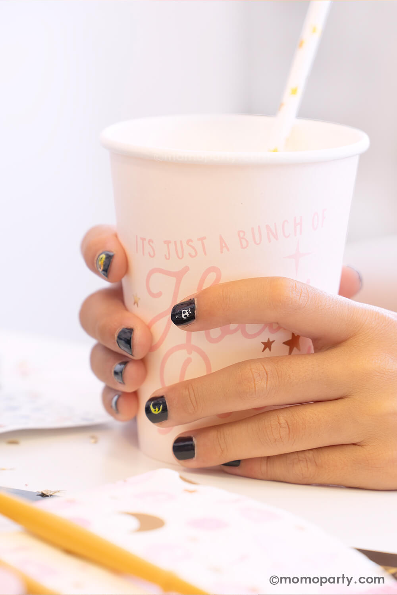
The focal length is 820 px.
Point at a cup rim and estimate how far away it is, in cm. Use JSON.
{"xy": [230, 156], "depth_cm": 25.7}
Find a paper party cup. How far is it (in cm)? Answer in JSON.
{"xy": [224, 233], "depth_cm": 26.8}
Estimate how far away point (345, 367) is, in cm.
27.5
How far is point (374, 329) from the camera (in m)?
0.280
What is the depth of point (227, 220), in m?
0.267
